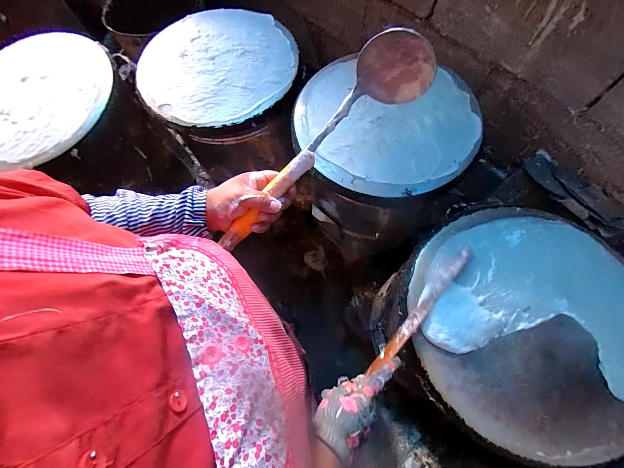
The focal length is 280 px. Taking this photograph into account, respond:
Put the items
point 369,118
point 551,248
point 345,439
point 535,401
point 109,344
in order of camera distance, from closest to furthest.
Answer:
1. point 109,344
2. point 345,439
3. point 535,401
4. point 551,248
5. point 369,118

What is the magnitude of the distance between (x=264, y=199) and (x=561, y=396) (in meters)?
0.510

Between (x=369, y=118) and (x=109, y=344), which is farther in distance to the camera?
(x=369, y=118)

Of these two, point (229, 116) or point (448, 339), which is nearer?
point (448, 339)

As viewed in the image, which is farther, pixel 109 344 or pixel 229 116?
pixel 229 116

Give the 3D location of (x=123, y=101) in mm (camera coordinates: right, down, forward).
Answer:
(-487, -341, 718)

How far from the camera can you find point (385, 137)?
1.815 ft

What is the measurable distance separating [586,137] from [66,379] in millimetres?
889

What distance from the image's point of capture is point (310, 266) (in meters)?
1.364

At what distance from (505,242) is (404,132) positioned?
0.890ft

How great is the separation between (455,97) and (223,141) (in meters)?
0.522

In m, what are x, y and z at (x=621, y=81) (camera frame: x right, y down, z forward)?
(0.554, -0.274, 0.501)

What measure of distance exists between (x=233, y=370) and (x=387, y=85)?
0.373 m

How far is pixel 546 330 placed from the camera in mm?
422

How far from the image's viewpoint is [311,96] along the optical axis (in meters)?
0.594

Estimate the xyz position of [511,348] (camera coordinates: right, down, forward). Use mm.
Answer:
(302, 172, 422)

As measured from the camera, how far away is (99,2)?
3.836ft

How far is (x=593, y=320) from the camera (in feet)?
1.367

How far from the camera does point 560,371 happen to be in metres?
0.414

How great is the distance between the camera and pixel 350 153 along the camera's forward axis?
53.9 centimetres

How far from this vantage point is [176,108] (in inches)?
23.95

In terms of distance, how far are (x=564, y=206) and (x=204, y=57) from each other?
848mm

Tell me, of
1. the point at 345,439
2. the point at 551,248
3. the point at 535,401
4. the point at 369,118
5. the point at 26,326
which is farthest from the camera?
the point at 369,118
